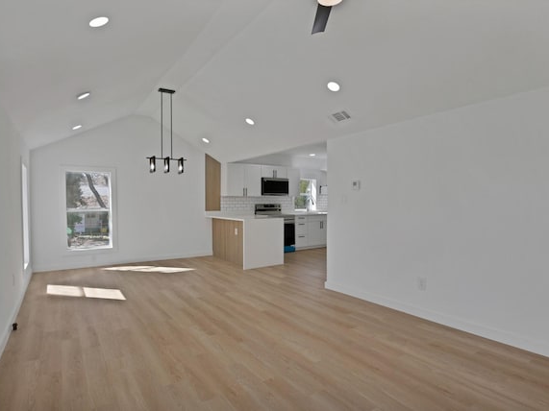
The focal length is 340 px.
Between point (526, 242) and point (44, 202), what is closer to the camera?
point (526, 242)

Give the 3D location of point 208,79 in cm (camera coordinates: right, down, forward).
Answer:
(-89, -169, 457)

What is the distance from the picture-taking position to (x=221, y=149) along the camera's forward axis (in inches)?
276

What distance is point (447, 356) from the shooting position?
9.41 feet

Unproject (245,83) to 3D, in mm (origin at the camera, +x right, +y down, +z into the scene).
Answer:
(-363, -1537, 4297)

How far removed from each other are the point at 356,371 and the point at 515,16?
8.94 ft

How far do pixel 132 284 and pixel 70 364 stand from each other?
8.41 feet

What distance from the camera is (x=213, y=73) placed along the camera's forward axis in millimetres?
4361

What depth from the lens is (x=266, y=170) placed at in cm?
811

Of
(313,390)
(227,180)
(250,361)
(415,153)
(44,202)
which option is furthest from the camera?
(227,180)

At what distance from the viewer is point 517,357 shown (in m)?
2.87

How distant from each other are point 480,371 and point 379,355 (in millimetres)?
725

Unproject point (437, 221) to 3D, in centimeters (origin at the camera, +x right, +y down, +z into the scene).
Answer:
(173, 17, 367)

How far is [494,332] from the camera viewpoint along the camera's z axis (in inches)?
127

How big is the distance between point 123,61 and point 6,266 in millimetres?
2269

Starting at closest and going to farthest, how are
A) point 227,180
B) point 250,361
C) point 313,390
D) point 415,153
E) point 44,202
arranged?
1. point 313,390
2. point 250,361
3. point 415,153
4. point 44,202
5. point 227,180

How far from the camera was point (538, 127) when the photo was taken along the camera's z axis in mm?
2937

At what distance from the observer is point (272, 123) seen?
5.11 meters

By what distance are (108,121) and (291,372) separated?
18.9ft

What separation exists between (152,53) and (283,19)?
132 cm

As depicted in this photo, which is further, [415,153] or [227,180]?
[227,180]

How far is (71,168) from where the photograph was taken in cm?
623

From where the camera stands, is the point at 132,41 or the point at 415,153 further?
the point at 415,153
